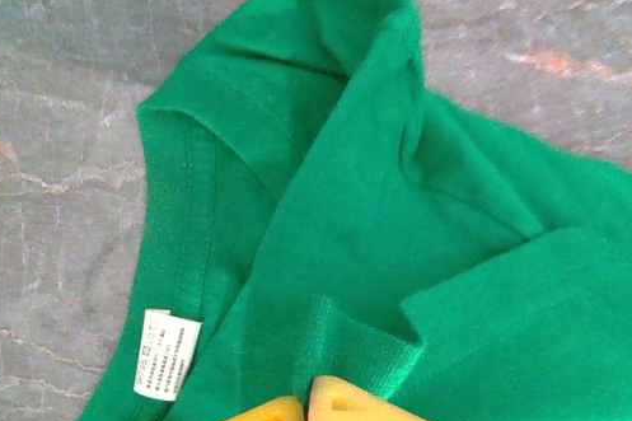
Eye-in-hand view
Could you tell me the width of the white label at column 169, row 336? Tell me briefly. Around 0.8 inches, I'd say.
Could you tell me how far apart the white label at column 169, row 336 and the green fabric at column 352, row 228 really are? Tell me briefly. Roughly 3.1 inches.
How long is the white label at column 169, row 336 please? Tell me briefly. Maybe 1.2 inches.
